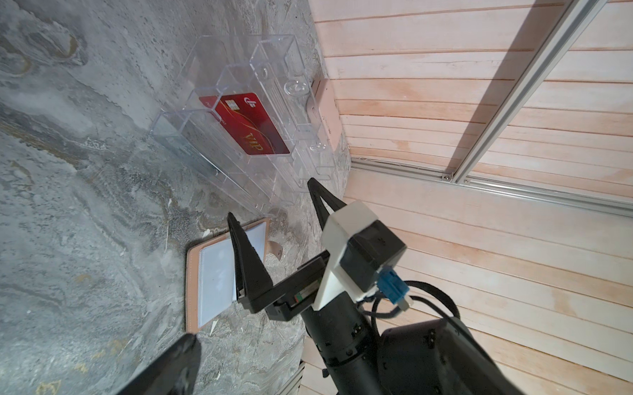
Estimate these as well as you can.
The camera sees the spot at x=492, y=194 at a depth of 824 millimetres.
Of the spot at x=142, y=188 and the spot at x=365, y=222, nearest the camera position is the spot at x=365, y=222.
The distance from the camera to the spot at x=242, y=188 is 320 millimetres.
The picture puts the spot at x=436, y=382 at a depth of 149 millimetres.
